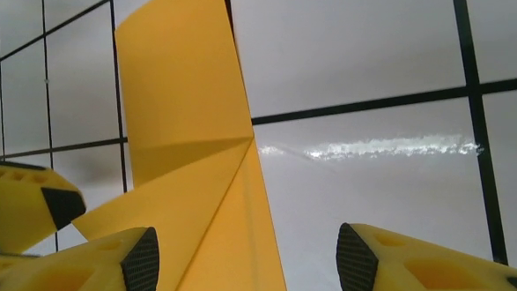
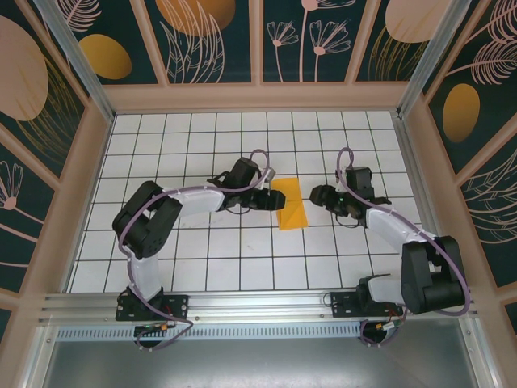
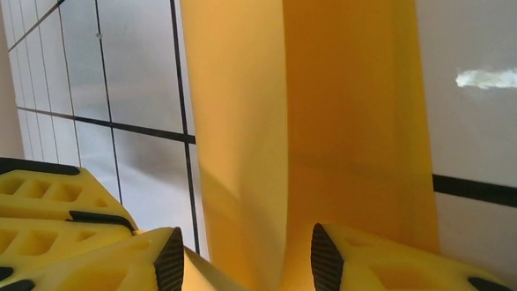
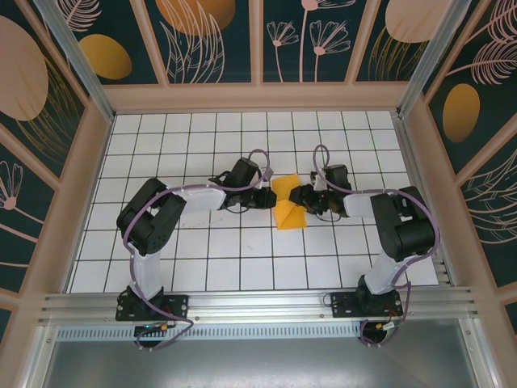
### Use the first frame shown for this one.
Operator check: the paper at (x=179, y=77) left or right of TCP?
Left.

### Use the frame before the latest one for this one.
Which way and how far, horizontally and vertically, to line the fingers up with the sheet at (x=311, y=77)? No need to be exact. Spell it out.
Right by seventeen millimetres; up by thirty-nine millimetres.

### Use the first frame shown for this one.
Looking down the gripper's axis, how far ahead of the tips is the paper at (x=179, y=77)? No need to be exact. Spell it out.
One hundred twenty-two millimetres.

